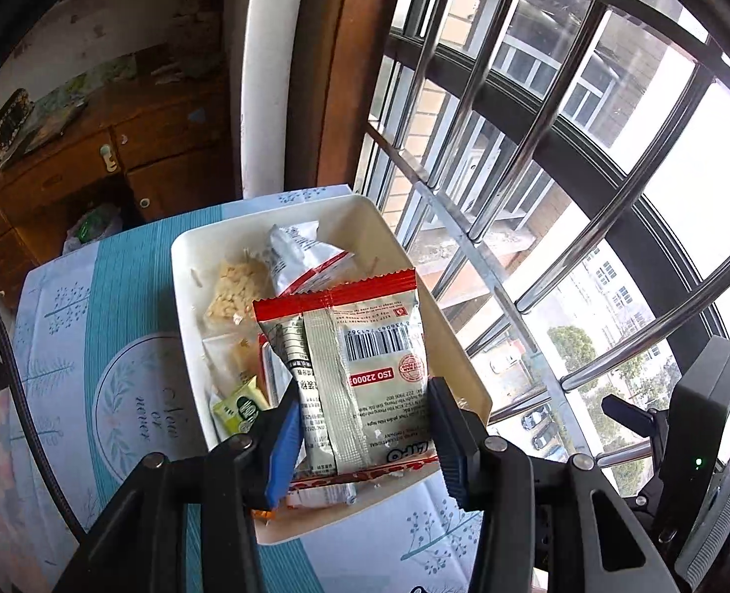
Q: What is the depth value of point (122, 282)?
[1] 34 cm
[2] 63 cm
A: 1
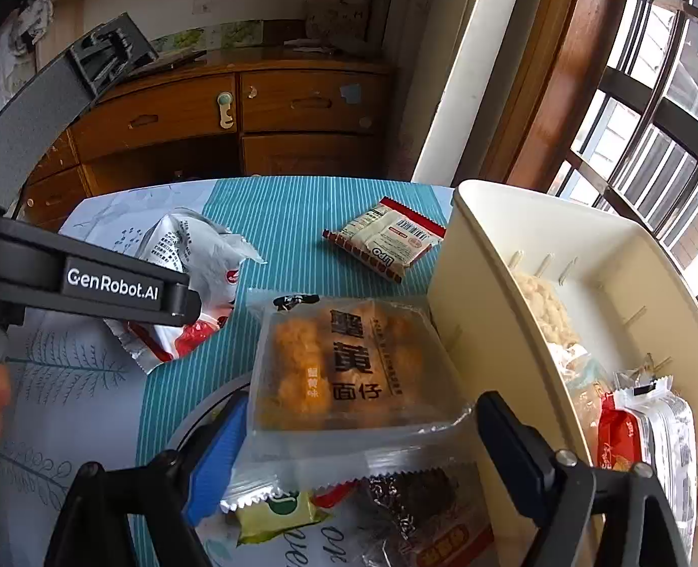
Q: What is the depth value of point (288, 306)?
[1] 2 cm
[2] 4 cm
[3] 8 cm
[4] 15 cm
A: 4
